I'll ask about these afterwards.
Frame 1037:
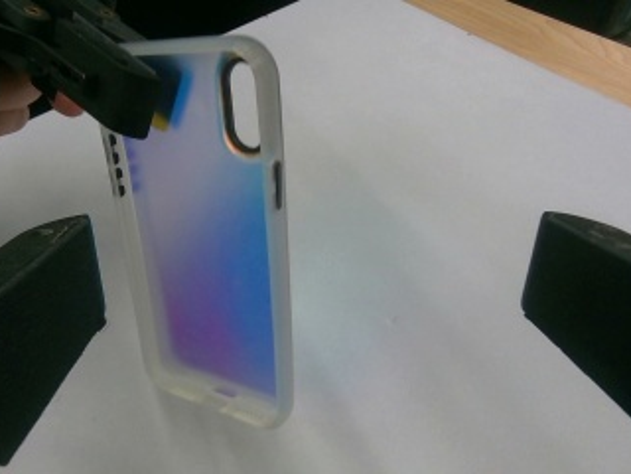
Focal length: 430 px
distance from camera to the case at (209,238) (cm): 15.4
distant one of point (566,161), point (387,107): point (387,107)
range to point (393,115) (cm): 36.9
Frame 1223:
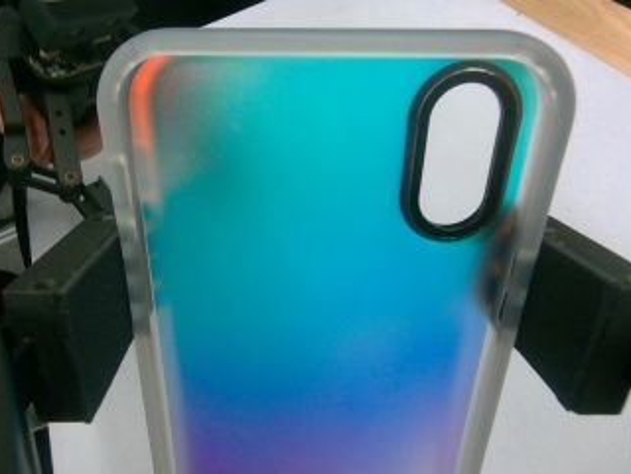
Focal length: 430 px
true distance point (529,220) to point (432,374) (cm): 3.4
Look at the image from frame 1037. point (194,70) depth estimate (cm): 13.7
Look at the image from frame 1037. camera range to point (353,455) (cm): 21.3
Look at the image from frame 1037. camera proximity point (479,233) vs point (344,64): point (479,233)
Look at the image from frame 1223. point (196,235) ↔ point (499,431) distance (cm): 21.6
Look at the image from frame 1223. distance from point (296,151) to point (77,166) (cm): 15.8
